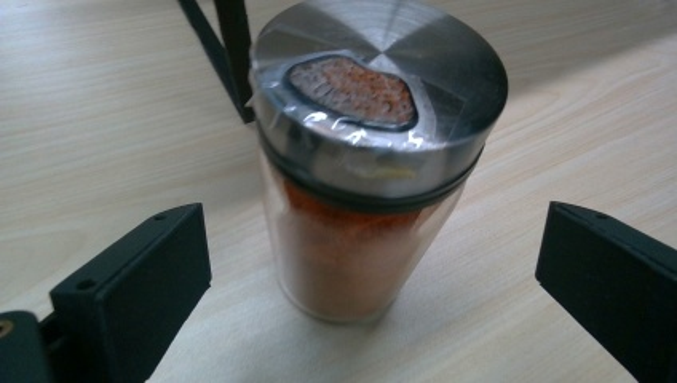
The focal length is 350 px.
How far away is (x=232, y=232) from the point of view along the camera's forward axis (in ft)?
0.655

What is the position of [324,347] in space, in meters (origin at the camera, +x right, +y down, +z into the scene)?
(-0.007, 0.076, 0.169)

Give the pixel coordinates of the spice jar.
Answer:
(368, 169)

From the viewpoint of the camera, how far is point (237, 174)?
0.730 ft

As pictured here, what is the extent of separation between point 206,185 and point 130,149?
61mm

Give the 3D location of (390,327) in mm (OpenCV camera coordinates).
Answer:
(26, 69, 176)

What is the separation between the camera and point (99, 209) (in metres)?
0.200

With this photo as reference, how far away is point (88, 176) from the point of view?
0.696 feet

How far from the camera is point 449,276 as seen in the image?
19.4cm

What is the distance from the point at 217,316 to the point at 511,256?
168 millimetres

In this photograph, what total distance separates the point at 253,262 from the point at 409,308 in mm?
88

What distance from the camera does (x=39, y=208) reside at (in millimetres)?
197

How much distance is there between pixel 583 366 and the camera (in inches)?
6.77

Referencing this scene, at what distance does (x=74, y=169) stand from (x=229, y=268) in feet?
0.400

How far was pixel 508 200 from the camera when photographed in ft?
0.745
